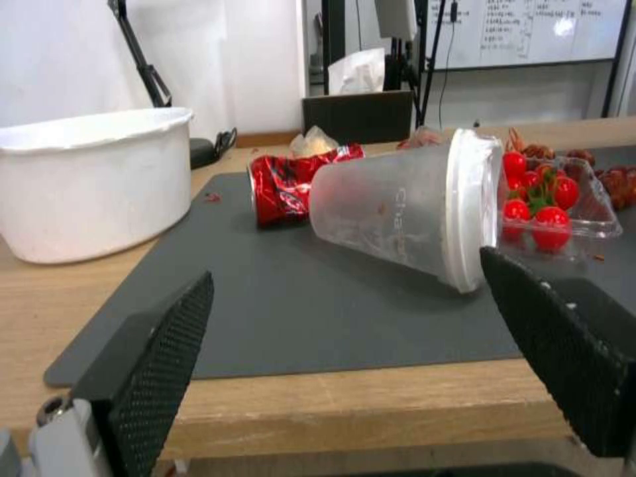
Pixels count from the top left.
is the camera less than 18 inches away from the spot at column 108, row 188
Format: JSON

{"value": true}

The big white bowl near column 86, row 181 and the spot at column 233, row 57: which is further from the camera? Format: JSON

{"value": "spot at column 233, row 57"}

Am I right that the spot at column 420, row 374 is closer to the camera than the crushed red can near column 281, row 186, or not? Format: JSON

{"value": true}

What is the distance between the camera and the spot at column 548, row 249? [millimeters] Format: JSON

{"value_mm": 256}

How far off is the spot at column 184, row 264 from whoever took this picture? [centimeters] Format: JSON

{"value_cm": 29}

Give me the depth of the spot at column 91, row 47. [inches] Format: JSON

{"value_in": 27}

